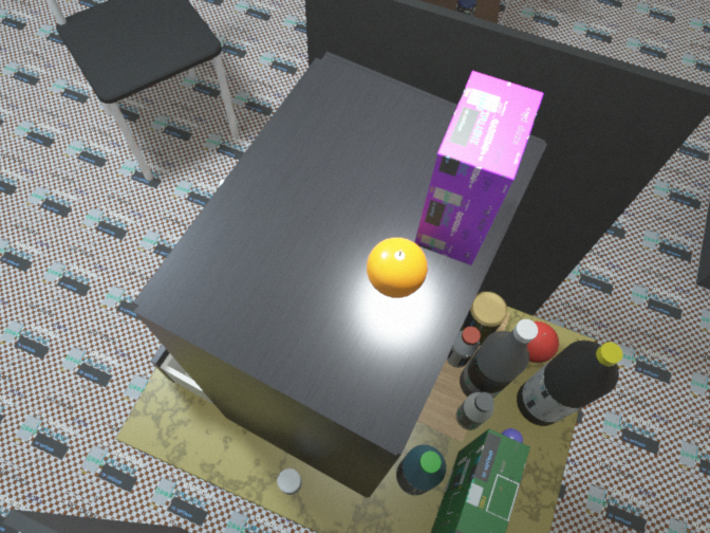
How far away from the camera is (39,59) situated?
247.0cm

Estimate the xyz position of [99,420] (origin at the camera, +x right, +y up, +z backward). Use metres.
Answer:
(-0.814, -0.490, -1.824)

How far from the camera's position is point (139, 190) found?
2199 mm

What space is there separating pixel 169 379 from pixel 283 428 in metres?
0.379

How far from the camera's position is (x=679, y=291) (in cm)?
208.5

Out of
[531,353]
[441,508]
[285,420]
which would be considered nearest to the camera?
[285,420]

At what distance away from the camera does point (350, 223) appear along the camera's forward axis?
619 mm

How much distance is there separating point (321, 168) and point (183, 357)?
27.2 cm

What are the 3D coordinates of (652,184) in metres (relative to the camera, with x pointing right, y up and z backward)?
(1.165, 0.321, -2.282)

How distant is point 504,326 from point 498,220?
566 mm

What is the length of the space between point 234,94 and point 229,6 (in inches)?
20.65

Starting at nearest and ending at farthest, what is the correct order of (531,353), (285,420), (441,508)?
(285,420)
(441,508)
(531,353)

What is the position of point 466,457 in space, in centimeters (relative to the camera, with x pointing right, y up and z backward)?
(17.8, -30.6, -92.8)

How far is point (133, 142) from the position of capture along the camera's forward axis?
201.7cm

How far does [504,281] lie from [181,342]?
1.392 m

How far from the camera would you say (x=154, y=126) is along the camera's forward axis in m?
2.334

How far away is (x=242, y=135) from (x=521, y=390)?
5.432 ft

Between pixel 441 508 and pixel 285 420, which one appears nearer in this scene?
pixel 285 420

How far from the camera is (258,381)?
21.61 inches

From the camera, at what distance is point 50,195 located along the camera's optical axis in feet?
7.147

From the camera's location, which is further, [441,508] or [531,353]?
[531,353]

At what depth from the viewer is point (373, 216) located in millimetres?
624
